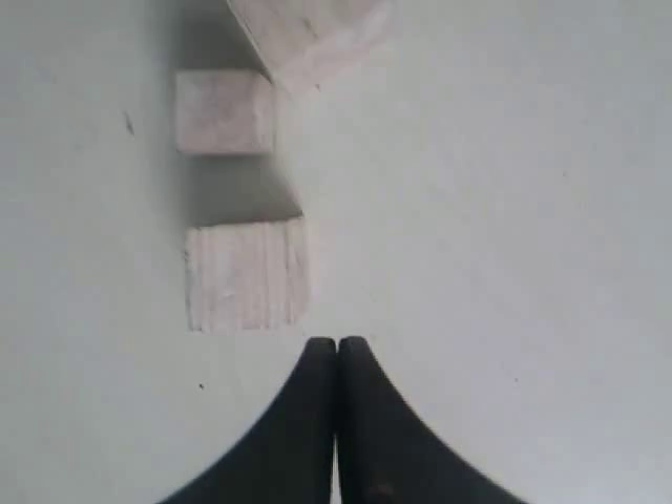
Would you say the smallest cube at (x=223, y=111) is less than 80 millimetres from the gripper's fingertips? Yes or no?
No.
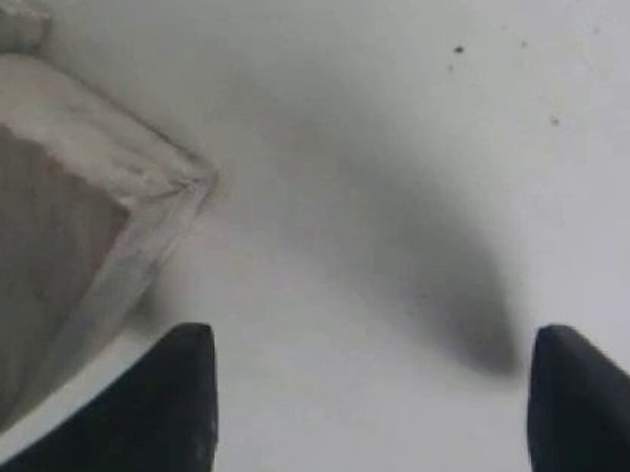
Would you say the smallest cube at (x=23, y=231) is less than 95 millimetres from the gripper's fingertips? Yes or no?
Yes.
